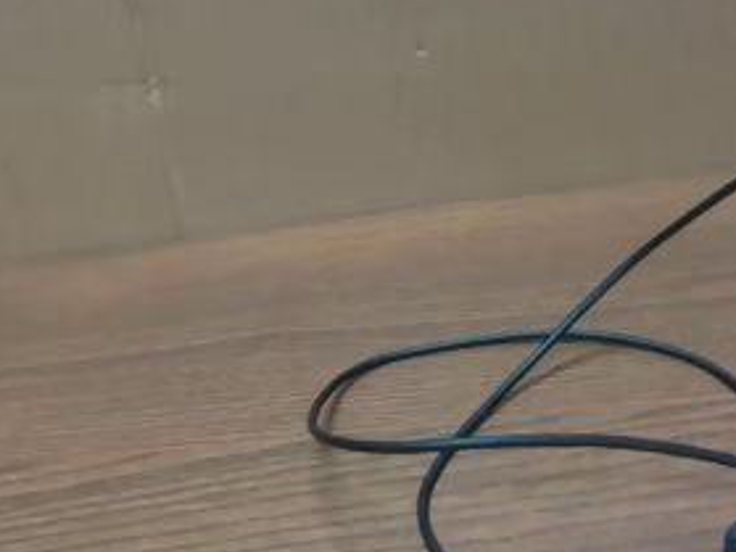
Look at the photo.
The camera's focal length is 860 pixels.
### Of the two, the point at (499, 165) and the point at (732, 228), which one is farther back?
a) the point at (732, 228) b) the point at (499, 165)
b) the point at (499, 165)

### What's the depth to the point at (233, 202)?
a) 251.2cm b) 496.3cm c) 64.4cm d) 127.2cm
c) 64.4cm

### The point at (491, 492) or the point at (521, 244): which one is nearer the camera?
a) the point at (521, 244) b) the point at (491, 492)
b) the point at (491, 492)

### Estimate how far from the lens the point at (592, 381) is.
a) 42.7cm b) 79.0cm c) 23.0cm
a) 42.7cm

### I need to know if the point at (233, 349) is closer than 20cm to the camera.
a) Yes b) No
b) No

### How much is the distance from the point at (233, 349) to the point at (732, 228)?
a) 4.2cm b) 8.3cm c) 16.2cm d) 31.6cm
d) 31.6cm

